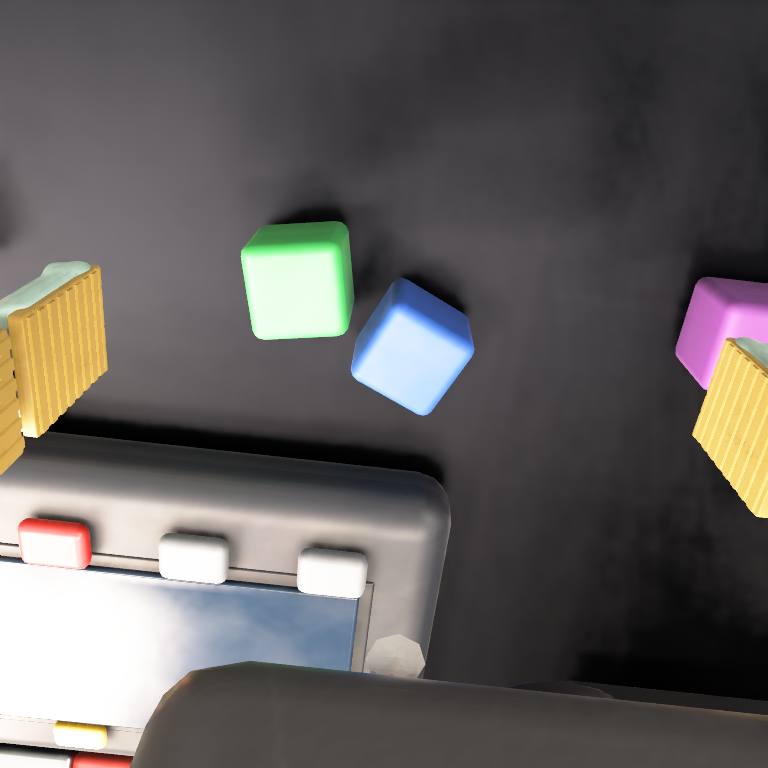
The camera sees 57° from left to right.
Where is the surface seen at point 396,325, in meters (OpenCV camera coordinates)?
(0.005, -0.023, 0.280)

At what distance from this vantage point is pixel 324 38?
272mm

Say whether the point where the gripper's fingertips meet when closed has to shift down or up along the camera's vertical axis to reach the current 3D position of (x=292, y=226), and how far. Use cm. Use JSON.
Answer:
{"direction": "up", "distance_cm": 5.7}

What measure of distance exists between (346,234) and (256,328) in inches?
2.15

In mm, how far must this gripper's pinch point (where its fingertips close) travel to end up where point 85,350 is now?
90

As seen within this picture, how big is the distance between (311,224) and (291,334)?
1.92 inches

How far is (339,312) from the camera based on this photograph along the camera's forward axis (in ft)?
0.92

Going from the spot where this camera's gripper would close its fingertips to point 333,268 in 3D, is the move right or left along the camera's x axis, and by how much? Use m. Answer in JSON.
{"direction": "left", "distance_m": 0.027}

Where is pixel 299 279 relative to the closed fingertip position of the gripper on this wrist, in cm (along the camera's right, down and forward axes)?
(-4.0, -3.1, 6.8)

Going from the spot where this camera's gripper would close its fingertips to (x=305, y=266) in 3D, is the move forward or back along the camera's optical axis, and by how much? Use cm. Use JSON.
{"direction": "forward", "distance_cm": 6.6}

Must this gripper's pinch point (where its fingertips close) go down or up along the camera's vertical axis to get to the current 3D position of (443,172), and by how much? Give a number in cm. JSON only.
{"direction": "up", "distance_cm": 7.9}

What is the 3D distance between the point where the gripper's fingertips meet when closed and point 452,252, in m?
0.12

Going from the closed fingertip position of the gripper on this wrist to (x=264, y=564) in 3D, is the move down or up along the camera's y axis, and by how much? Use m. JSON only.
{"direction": "down", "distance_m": 0.094}

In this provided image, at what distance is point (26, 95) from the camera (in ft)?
0.94

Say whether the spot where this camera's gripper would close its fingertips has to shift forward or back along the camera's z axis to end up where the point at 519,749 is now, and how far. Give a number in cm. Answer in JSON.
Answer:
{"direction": "back", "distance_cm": 18.2}

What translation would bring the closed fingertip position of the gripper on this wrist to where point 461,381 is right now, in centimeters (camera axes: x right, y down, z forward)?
(3.0, 0.8, 13.0)

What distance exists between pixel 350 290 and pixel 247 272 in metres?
0.05

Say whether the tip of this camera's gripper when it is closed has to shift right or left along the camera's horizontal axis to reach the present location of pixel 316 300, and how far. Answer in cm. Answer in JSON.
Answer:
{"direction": "left", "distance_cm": 3.4}

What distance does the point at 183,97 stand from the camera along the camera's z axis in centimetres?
28.3

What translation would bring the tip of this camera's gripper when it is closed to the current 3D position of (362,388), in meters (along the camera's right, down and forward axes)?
(-0.017, 0.012, 0.133)
